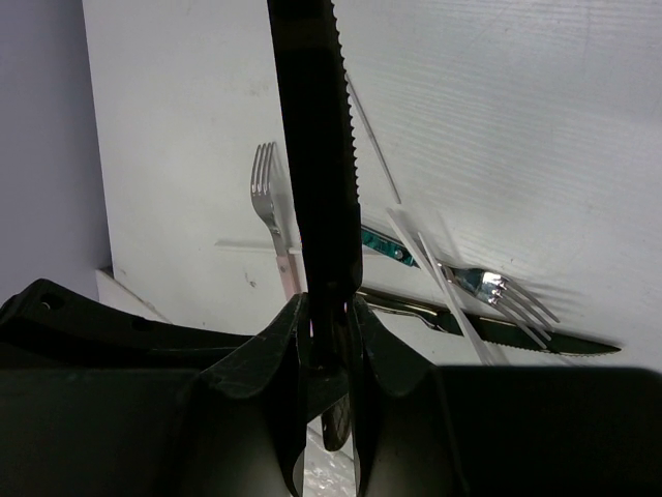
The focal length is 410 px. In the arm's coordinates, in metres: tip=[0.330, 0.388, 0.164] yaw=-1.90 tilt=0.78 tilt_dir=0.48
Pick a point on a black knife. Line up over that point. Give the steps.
Black knife: at (316, 155)
Where the gripper would land: (327, 303)
Offset right in the image ≈ 0.002 m
Offset up in the image ≈ 0.053 m
Image right, in the arm's axes = (cos(yaw), sin(yaw)) = (cos(-1.90), sin(-1.90)) = (-0.323, -0.946)
Image up, in the arm's axes = (-sin(yaw), cos(yaw)) = (0.946, -0.323)
Move = offset right × image right + offset up × image up = 0.002 × (-0.323, -0.946) + 0.053 × (0.946, -0.323) = (0.049, -0.019) m
New position = tip + move = (0.330, 0.388) + (0.049, -0.019) = (0.379, 0.369) m
Length of the move = √(0.049² + (-0.019)²) = 0.053 m
Lined up before the move (within 0.02 m)? 0.053 ≥ 0.02, so no
